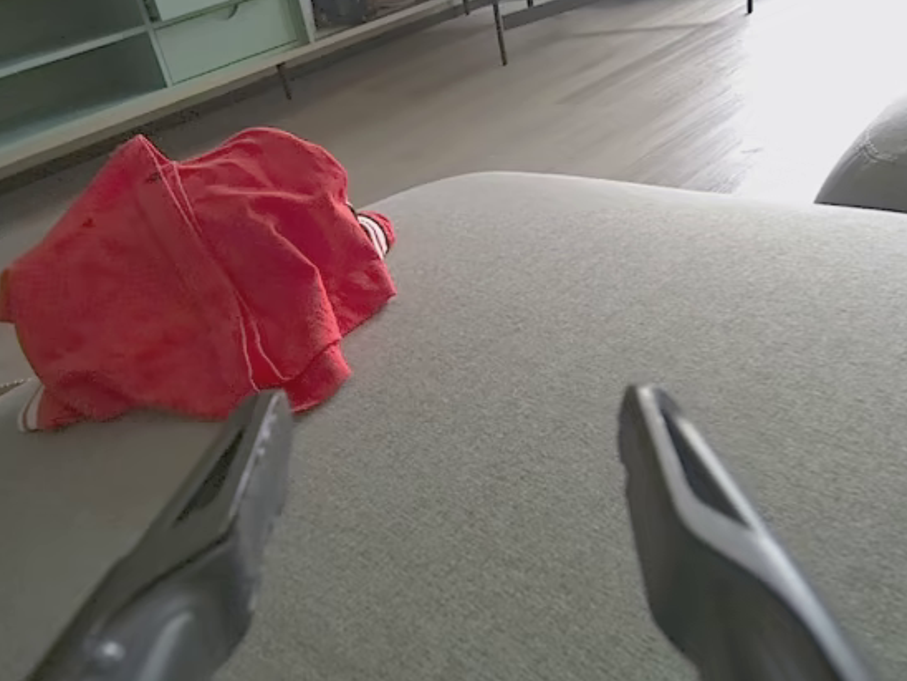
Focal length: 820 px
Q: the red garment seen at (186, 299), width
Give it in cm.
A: ~17cm
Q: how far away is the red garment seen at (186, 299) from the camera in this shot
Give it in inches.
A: ~14in
